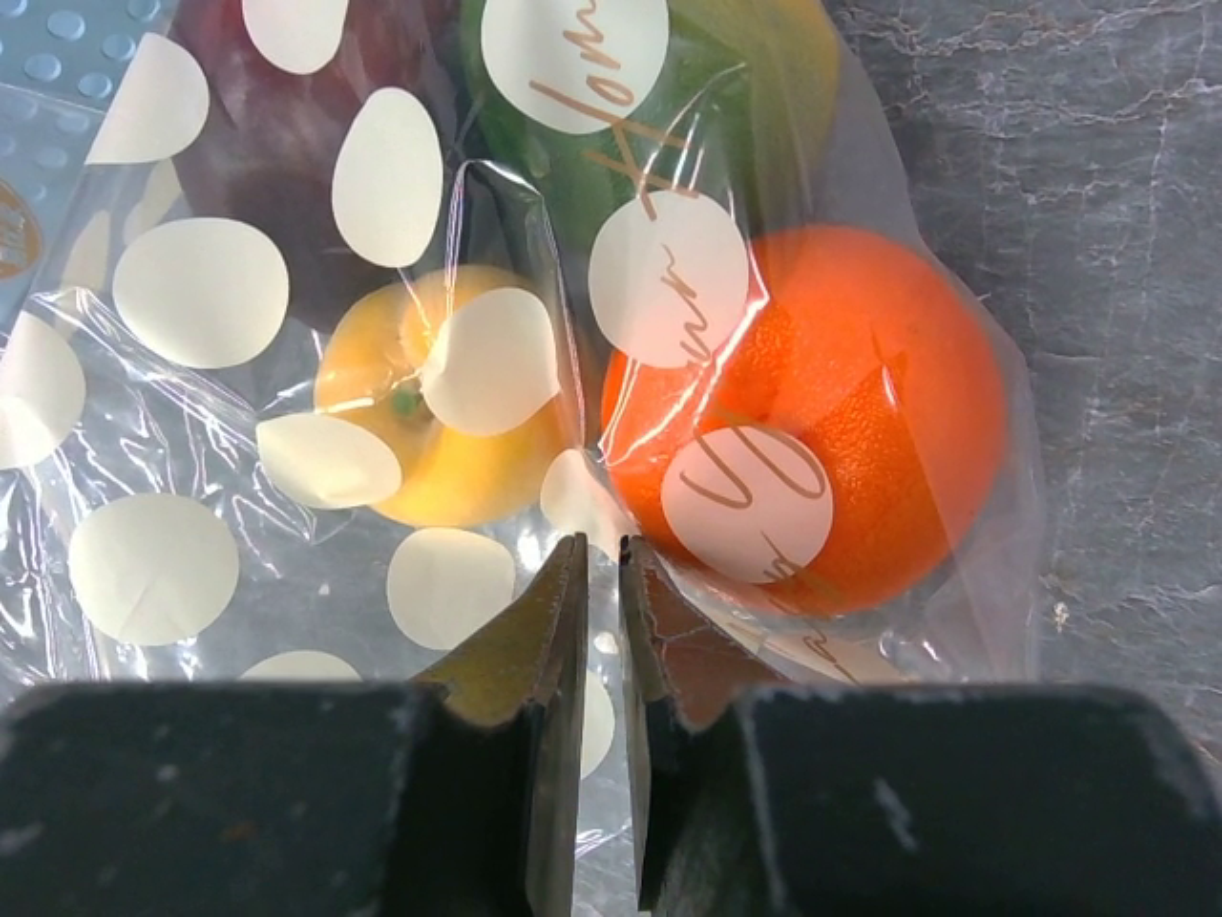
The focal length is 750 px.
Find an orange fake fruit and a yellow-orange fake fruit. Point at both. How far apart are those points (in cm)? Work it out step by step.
Orange fake fruit: at (837, 434), depth ≈ 12.2 cm
Yellow-orange fake fruit: at (464, 478), depth ≈ 14.5 cm
Offset across the image ≈ 6.6 cm
Depth offset = 14.5 - 12.2 = 2.3 cm
Distance = √(offset across the image² + depth offset²) = √(6.6² + 2.3²) = 7.0 cm
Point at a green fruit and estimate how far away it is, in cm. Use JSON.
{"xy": [732, 125], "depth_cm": 11.9}
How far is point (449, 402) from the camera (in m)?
0.138
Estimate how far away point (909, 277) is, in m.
0.123
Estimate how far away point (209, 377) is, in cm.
13.6
